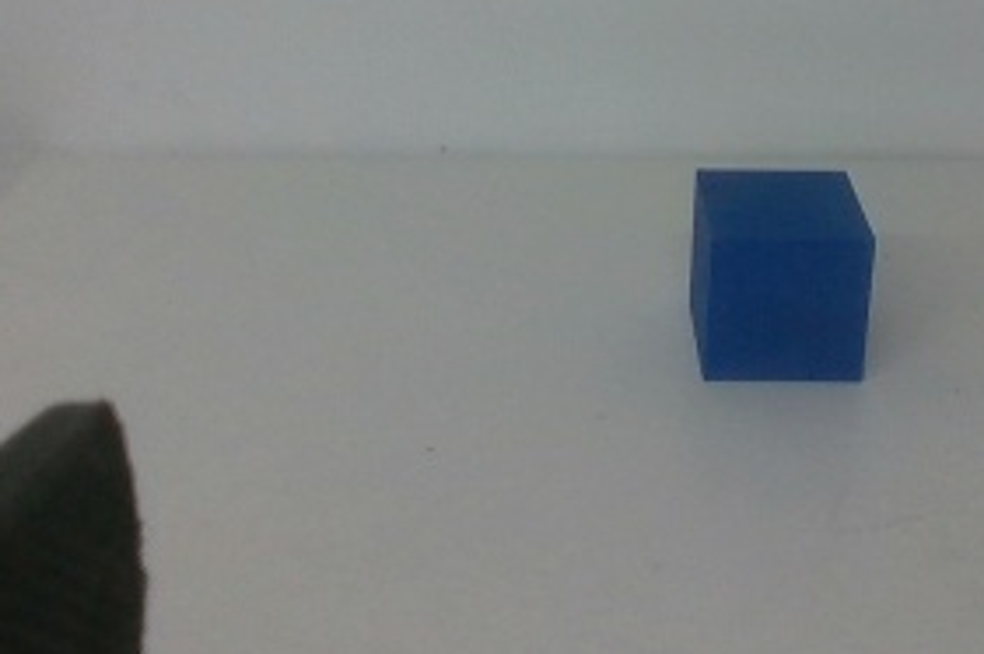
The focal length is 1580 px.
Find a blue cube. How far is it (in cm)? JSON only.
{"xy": [779, 229], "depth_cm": 48.8}
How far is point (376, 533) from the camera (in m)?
0.435
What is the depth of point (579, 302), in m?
0.554
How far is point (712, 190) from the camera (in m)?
0.524
